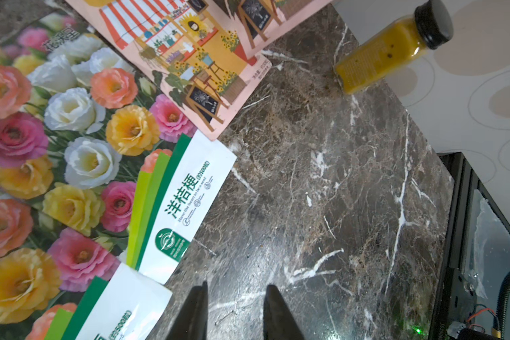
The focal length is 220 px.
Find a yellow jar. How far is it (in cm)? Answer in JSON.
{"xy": [422, 31], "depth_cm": 21.4}
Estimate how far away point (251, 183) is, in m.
0.215
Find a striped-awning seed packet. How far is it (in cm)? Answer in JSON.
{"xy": [151, 10], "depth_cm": 19.8}
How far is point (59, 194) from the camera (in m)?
0.146
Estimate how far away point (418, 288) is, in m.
0.304
